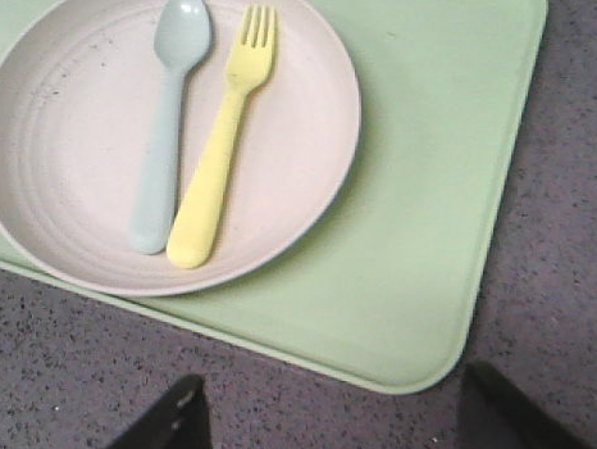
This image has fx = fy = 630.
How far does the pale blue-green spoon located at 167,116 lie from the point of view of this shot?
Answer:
34.9 centimetres
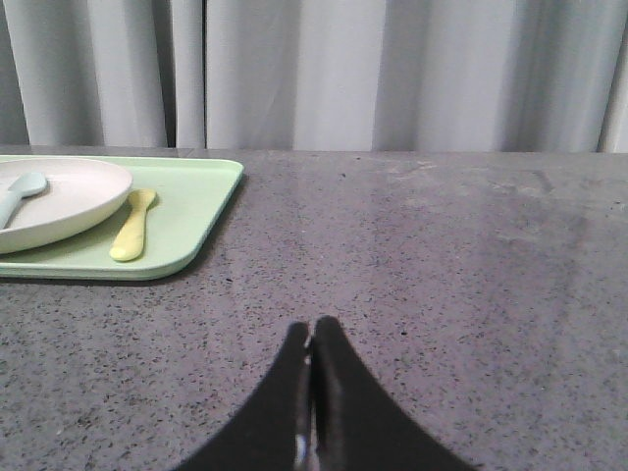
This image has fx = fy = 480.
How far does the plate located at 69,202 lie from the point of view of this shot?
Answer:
45.2 centimetres
